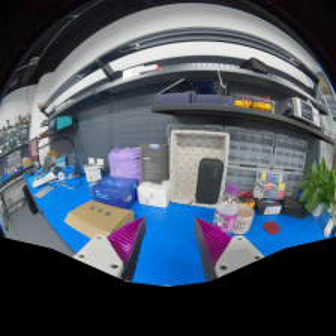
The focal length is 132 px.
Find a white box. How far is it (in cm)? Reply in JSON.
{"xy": [152, 194], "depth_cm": 60.2}
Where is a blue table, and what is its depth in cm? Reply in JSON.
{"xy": [168, 225], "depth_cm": 48.0}
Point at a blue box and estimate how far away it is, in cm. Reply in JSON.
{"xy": [114, 191], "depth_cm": 53.2}
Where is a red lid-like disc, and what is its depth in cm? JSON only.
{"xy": [272, 227], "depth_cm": 37.0}
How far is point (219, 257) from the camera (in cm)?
7.1
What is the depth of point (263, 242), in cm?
31.6
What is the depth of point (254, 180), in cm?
57.4
